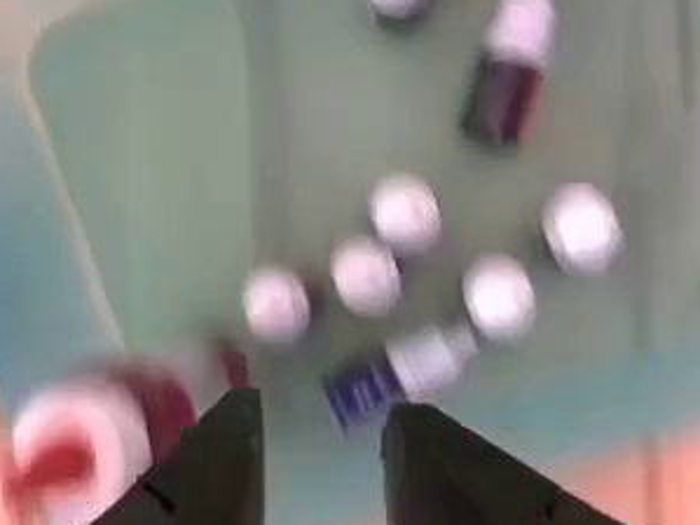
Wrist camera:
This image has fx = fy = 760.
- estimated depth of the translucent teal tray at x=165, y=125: 249 mm
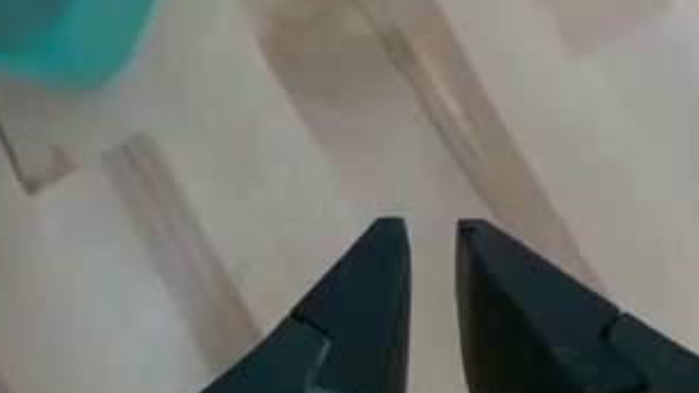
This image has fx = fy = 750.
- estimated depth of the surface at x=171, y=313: 239 mm
